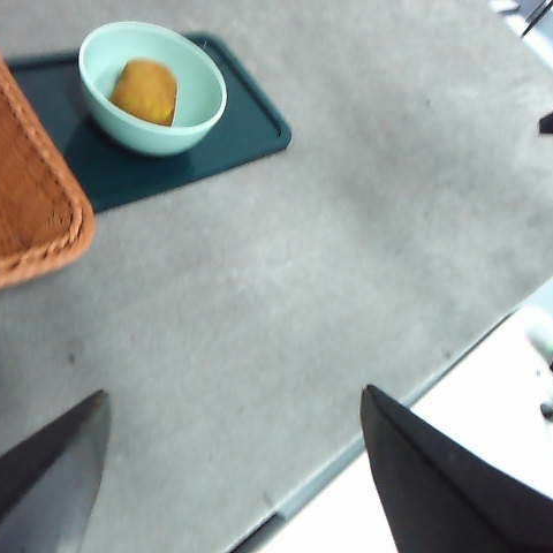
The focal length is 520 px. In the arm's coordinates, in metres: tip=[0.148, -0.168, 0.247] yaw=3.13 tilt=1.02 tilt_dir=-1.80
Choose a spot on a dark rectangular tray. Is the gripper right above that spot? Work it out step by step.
Dark rectangular tray: at (115, 175)
Where the gripper would land: (109, 551)
Gap right in the picture ≈ -0.036 m
Gap up in the picture ≈ 0.274 m
Picture right, in the arm's axes = (cos(yaw), sin(yaw)) = (cos(3.13), sin(3.13)) = (-1.000, 0.012)
Picture up, in the arm's axes = (-sin(yaw), cos(yaw)) = (-0.012, -1.000)
Move = gap right × picture right + gap up × picture up = -0.036 × (-1.000, 0.012) + 0.274 × (-0.012, -1.000) = (0.033, -0.274) m
New position = tip + move = (0.148, -0.168) + (0.033, -0.274) = (0.181, -0.442) m
Distance to move = √(0.033² + (-0.274)²) = 0.276 m
Lined up (within 0.02 m)? 0.276 ≥ 0.02, so no
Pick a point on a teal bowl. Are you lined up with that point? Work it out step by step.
Teal bowl: at (110, 45)
Where the gripper would land: (109, 551)
Gap right in the picture ≈ -0.061 m
Gap up in the picture ≈ 0.375 m
Picture right, in the arm's axes = (cos(yaw), sin(yaw)) = (cos(3.13), sin(3.13)) = (-1.000, 0.012)
Picture up, in the arm's axes = (-sin(yaw), cos(yaw)) = (-0.012, -1.000)
Move = gap right × picture right + gap up × picture up = -0.061 × (-1.000, 0.012) + 0.375 × (-0.012, -1.000) = (0.056, -0.376) m
New position = tip + move = (0.148, -0.168) + (0.056, -0.376) = (0.204, -0.544) m
Distance to move = √(0.056² + (-0.376)²) = 0.380 m
Lined up (within 0.02 m)? 0.380 ≥ 0.02, so no
